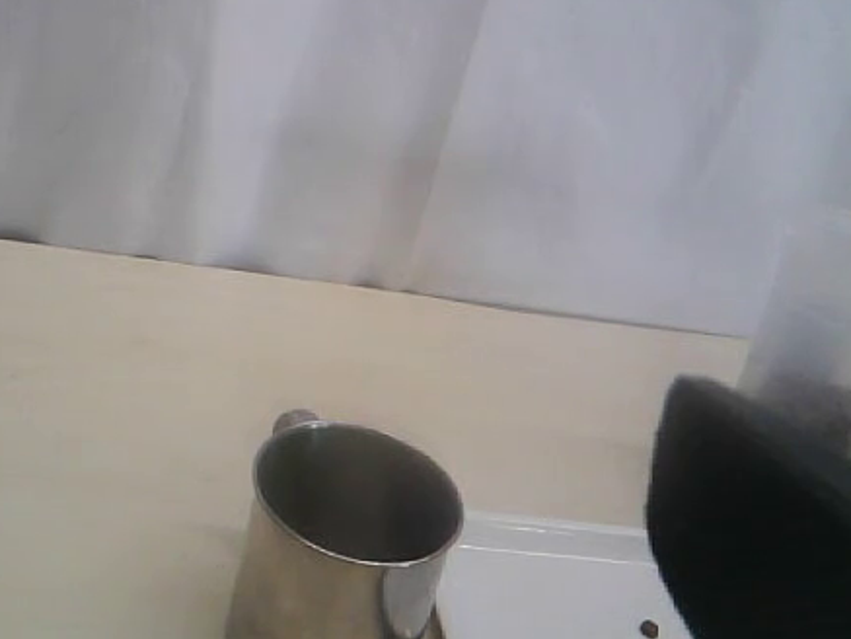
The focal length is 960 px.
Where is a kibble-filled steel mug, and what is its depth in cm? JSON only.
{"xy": [357, 517], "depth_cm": 41.1}
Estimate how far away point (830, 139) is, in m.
0.705
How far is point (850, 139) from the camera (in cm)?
70.7
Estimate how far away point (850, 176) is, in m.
0.720
